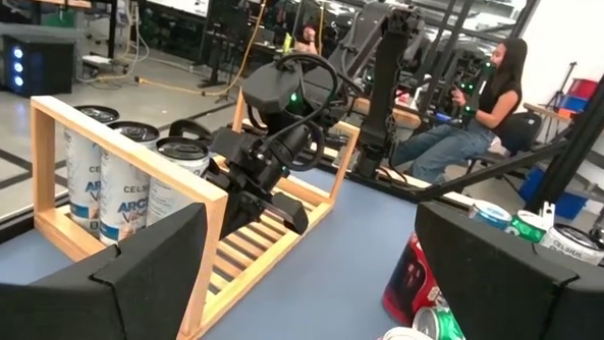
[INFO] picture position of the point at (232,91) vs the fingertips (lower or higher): higher
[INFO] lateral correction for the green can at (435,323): right by 6.2 inches
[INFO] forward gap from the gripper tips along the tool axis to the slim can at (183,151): 9.2 inches
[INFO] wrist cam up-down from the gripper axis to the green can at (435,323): down by 9.3 inches
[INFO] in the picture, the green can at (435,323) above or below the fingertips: below
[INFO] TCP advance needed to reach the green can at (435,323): 7.1 inches
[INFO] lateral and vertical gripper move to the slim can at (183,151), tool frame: left by 4.5 inches and down by 2.2 inches
